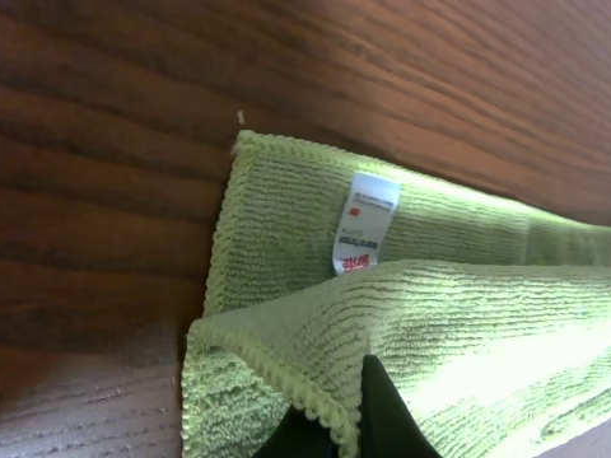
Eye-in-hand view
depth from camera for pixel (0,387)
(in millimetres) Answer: 90
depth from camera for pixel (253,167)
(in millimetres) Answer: 110
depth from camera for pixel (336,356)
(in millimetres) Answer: 84
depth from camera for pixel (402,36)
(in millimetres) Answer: 135
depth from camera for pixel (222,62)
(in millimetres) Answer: 105
